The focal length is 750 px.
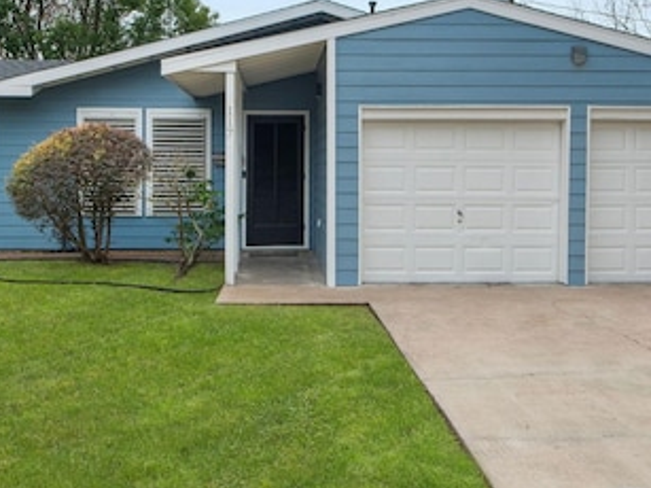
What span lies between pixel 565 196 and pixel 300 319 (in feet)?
11.3

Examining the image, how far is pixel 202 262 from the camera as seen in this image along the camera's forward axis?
33.6 feet

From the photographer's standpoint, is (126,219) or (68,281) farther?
(126,219)

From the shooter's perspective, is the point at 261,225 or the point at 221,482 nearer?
the point at 221,482

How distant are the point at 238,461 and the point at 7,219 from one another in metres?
8.23

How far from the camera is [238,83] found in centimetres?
863

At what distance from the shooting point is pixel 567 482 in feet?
11.1

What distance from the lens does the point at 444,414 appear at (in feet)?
13.9

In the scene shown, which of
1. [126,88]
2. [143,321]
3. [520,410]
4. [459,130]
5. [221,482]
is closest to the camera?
[221,482]

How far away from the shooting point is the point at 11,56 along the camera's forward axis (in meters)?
21.3

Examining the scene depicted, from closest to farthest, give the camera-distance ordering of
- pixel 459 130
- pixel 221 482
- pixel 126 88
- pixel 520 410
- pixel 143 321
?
pixel 221 482, pixel 520 410, pixel 143 321, pixel 459 130, pixel 126 88

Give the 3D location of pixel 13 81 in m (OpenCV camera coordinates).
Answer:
(-4.22, -2.20, 9.82)

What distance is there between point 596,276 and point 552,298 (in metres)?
1.13

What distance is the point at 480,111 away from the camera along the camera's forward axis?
7.97 m

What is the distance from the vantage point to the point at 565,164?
26.6 ft

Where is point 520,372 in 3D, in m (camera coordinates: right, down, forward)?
(1.28, 0.83, 5.08)

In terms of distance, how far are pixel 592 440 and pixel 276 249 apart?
303 inches

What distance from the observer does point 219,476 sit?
11.4ft

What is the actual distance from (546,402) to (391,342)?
1551mm

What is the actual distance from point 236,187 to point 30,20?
16627mm

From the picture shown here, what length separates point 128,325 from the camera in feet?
20.8

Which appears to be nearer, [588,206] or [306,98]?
[588,206]

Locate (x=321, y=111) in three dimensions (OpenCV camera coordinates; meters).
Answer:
(-0.06, -1.69, 9.31)
